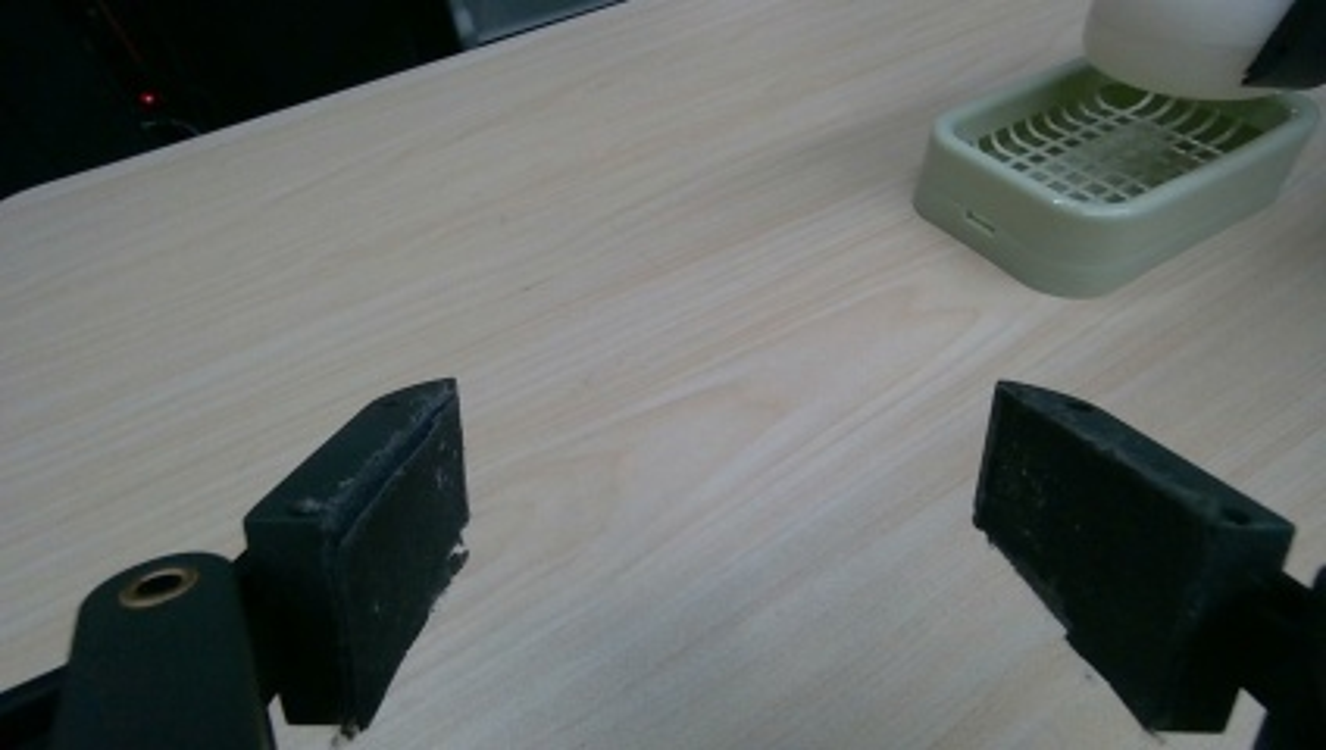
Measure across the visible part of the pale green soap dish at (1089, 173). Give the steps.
Physical size ≈ 12.4 cm
Edge pixels: (928, 155), (1261, 208)
Size in pixels = √((1261 - 928)² + (208 - 155)²) = 337 px
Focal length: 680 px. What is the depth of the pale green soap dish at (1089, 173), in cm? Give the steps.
Depth = focal length · physical size / size in pixels = 680 · 12.4 / 337 = 25.0 cm
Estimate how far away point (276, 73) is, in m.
0.655
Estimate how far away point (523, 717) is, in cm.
16.4
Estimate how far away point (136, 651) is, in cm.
5.3
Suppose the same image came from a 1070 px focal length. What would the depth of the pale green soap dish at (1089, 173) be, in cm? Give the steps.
Depth = focal length · physical size / size in pixels = 1070 · 12.4 / 337 = 39.4 cm
